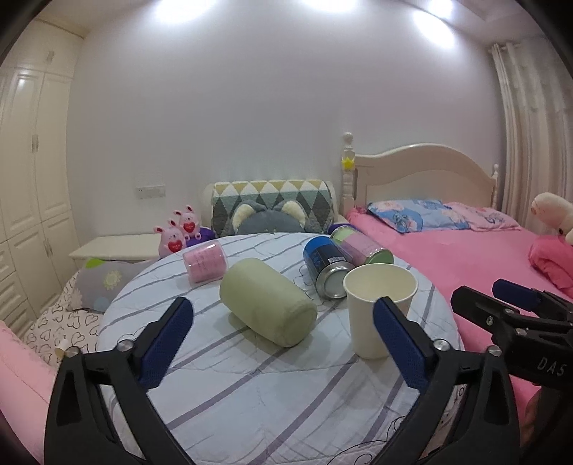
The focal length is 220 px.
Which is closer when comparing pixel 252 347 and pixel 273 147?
pixel 252 347

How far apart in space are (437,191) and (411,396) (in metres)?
1.645

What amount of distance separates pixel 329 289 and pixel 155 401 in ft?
0.831

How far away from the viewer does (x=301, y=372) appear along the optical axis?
184 millimetres

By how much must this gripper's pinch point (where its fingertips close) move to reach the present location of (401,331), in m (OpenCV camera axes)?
(0.050, 0.005, -0.055)

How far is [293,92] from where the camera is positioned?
1.103 metres

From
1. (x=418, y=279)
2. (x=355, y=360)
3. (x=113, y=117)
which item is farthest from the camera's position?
(x=113, y=117)

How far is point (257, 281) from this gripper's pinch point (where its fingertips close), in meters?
0.113

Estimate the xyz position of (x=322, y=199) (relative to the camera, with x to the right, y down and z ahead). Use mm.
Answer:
(216, -194, 1164)

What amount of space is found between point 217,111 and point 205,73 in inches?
11.10

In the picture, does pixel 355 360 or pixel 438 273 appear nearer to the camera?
pixel 355 360

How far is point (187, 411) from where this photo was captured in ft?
0.433

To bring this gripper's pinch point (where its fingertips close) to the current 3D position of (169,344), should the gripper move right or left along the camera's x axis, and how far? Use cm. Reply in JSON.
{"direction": "left", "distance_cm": 4.8}

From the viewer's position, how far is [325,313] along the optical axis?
0.276m

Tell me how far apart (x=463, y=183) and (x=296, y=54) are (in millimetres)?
1558

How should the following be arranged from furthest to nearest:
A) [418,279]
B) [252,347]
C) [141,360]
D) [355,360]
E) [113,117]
[113,117] > [418,279] > [252,347] > [355,360] > [141,360]

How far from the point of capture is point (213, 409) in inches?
5.44

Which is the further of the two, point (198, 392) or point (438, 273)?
point (438, 273)

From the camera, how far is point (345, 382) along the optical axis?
0.167m

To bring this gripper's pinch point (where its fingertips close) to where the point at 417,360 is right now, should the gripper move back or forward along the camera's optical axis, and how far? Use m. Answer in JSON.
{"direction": "back", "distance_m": 0.071}

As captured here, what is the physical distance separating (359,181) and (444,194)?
0.759m

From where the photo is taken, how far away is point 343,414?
0.439 ft

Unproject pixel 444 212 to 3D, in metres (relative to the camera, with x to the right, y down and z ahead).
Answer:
(1.013, -0.143, 1.102)

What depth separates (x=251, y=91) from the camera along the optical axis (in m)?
1.090

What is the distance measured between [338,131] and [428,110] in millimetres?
757

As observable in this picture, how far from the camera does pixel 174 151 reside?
1196 mm

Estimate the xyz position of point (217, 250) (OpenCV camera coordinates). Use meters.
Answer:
(-0.106, 0.026, 0.356)
